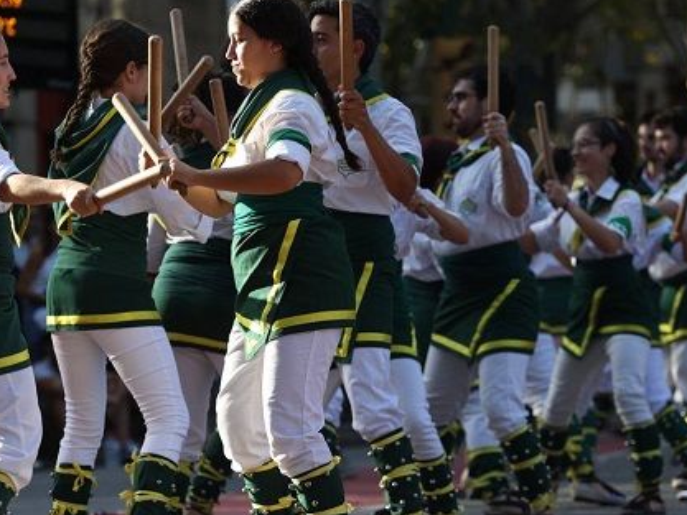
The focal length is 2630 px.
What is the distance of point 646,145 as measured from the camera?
15.5 metres

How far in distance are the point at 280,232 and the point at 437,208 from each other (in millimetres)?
2199

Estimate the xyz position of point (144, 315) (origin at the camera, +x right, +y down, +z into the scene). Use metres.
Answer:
(-0.70, 0.20, 9.22)

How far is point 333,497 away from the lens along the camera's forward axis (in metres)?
8.63

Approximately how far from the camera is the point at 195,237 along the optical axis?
9425 millimetres

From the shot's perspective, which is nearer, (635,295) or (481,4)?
(635,295)

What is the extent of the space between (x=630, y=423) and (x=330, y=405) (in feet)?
5.82

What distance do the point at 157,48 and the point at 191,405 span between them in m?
2.68

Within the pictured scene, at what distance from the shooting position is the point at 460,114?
1197cm

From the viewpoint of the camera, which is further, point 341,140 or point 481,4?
point 481,4

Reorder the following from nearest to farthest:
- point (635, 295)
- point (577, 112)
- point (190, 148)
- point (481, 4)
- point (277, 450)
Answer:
point (277, 450) < point (190, 148) < point (635, 295) < point (481, 4) < point (577, 112)

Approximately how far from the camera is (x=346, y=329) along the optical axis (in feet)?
29.2

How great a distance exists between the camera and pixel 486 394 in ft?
38.8

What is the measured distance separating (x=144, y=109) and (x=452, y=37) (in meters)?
13.1

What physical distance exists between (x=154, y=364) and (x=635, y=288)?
4.52 m

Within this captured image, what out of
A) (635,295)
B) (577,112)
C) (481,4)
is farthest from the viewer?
(577,112)

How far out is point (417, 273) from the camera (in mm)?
12606

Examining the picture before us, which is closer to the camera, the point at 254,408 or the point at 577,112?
the point at 254,408

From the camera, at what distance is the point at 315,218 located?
8.70 metres

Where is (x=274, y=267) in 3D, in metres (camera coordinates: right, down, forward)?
(-0.23, 0.03, 8.62)

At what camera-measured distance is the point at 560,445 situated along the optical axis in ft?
43.7

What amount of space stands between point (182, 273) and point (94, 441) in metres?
1.25

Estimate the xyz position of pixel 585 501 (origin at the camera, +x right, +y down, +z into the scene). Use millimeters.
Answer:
(1255, 1264, 13646)
